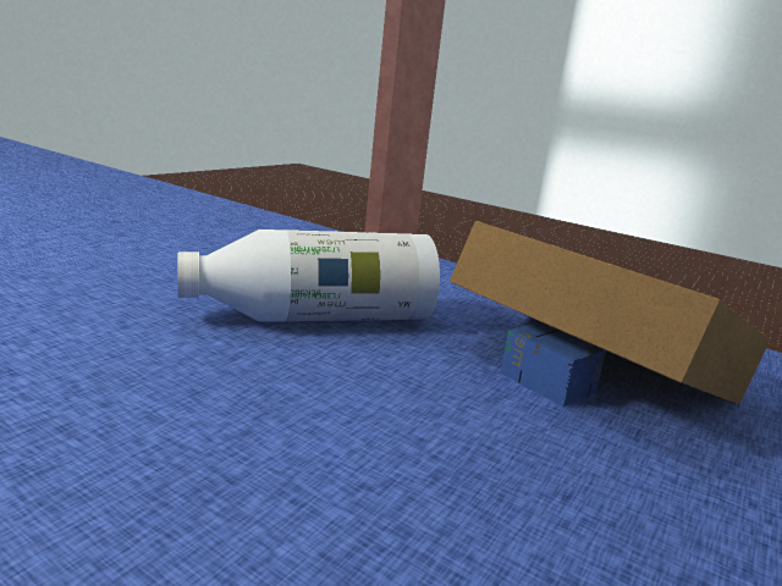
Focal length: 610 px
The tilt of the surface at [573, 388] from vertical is 1 degree.
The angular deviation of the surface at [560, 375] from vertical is 0 degrees.
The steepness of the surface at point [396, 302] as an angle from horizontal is 75 degrees.
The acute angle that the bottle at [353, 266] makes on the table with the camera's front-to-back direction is 72 degrees.
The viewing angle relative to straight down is 71 degrees.
